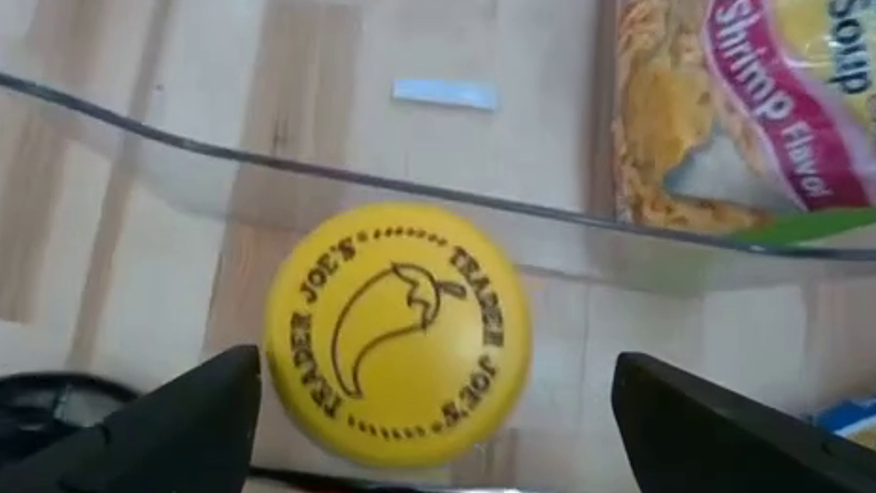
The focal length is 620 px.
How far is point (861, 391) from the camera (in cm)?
22.3
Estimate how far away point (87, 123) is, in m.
0.22
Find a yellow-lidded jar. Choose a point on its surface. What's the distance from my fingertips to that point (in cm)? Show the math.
Where the fingertips would meet: at (442, 374), depth ≈ 10.9 cm
Yellow-lidded jar: at (397, 333), depth ≈ 10.7 cm
Ahead = object depth − fingertip depth = 10.7 − 10.9 = -0.2 cm
Right of the fingertips ≈ -0.8 cm
Down from the fingertips ≈ -0.7 cm
Total distance = √(ahead² + right² + down²) = √((-0.2)² + (-0.8)² + (-0.7)²) = 1.1 cm
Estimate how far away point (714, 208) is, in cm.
18.5
